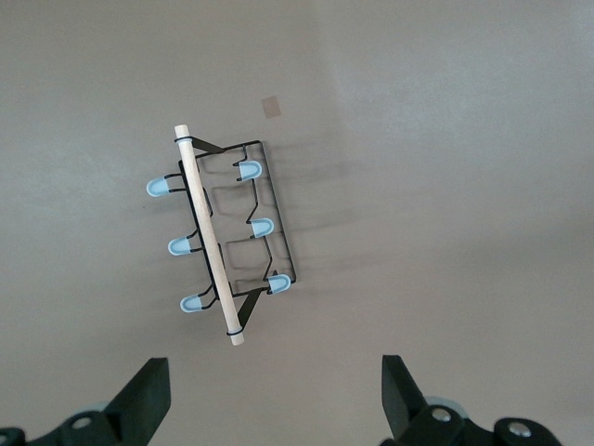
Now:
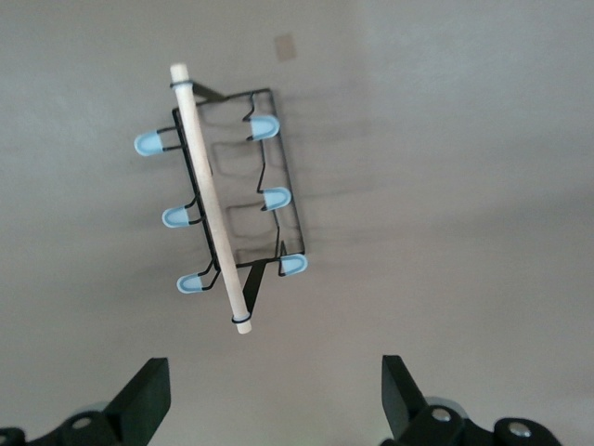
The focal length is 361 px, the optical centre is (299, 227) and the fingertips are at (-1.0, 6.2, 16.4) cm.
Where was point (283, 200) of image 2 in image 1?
[268, 228]
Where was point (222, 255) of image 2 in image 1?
[217, 276]
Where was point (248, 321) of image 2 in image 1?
[240, 334]
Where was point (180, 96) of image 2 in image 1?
[182, 148]
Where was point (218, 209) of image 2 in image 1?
[213, 237]
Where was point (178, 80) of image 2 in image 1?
[181, 136]
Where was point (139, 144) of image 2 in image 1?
[150, 188]
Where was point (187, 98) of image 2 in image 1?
[188, 150]
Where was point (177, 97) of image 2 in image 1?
[180, 149]
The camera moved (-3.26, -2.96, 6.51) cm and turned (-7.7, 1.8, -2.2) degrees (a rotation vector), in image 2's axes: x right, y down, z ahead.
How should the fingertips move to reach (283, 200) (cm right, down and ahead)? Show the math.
In image 1: (268, 228)
Lens distortion: small
With the camera's turn undone = (268, 228) rotated by (7.7, -1.8, 2.2) degrees = (257, 178)
Disparity in x = 257 - 283 = -26 px
Pixels from centre = 257 - 299 = -42 px
Depth = (focal length * move right - pixels from centre * move ahead) / disparity = (361 * (-3.26) - (-42) * 6.51) / (-26) = (-1176.86 - (-273.42)) / (-26) = -903.44 / (-26) = 34.7 cm
Right of the camera = (x - centre x) * depth / focal length = (283 - 299) * 34.7 / 361 = -1.5 cm
Down from the camera = (y - centre y) * depth / focal length = (200 - 227) * 34.7 / 361 = -2.6 cm
From the fingertips = (right, down, depth) - fingertips = (-1.5, -2.6, 34.7) - (-1.0, 6.2, 16.4) = (-0.5, -8.8, 18.3) cm
Between the fingers? no
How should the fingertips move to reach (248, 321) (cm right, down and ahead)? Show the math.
In image 1: (240, 334)
Lens distortion: small
With the camera's turn undone = (240, 334) rotated by (7.7, -1.8, 2.2) degrees = (227, 281)
Disparity in y = 281 - 321 = -40 px
Pixels from centre = 281 - 227 = 54 px
Depth = (focal length * move down - pixels from centre * move ahead) / disparity = (361 * (-2.96) - 54 * 6.51) / (-40) = (-1068.56 - 351.54) / (-40) = -1420.1 / (-40) = 35.5 cm
Right of the camera ≈ -5.1 cm
Down from the camera ≈ 9.4 cm
From the fingertips = (right, down, depth) - fingertips = (-5.1, 9.4, 35.5) - (-1.0, 6.2, 16.4) = (-4.1, 3.2, 19.1) cm
Between the fingers? no
